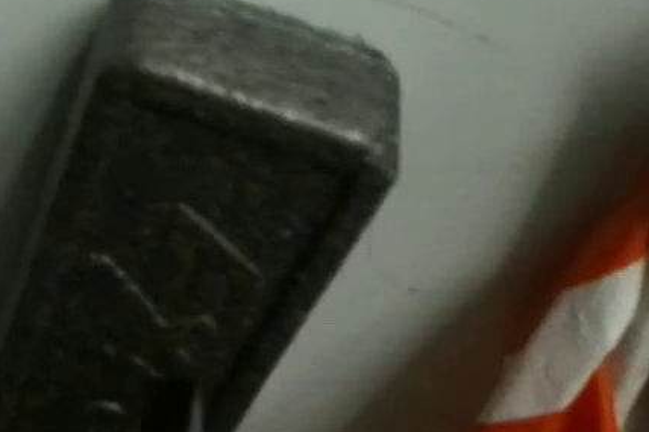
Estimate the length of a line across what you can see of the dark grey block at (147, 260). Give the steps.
True size ~ 5.0 cm
Edge pixels: (34, 227), (309, 309)
Apparent size = sqrt((309 - 34)**2 + (309 - 227)**2) = 287 px
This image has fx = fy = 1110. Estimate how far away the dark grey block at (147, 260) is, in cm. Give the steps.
Depth = focal length * true size / apparent size = 1110 * 5.0 / 287 = 19.3 cm
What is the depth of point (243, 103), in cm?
16.8
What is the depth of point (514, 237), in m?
0.223
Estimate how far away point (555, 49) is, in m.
0.192
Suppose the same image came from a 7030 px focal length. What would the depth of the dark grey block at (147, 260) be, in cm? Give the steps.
Depth = focal length * true size / apparent size = 7030 * 5.0 / 287 = 122.5 cm
